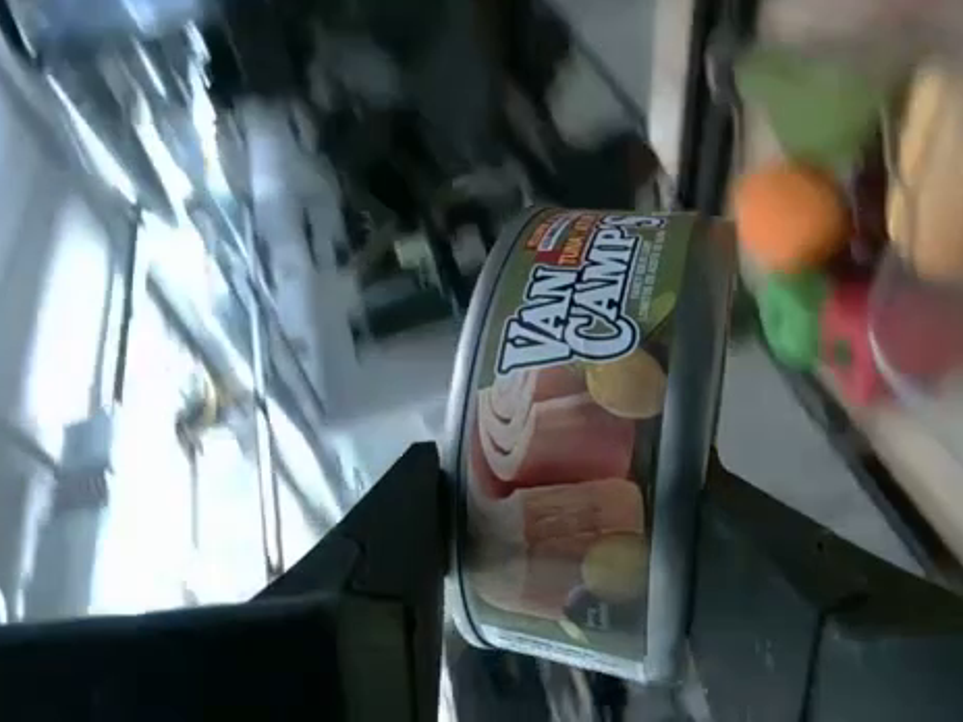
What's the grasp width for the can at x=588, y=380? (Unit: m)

0.036 metres

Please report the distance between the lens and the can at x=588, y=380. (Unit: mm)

90 millimetres

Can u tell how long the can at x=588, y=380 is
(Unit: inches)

2.7 inches

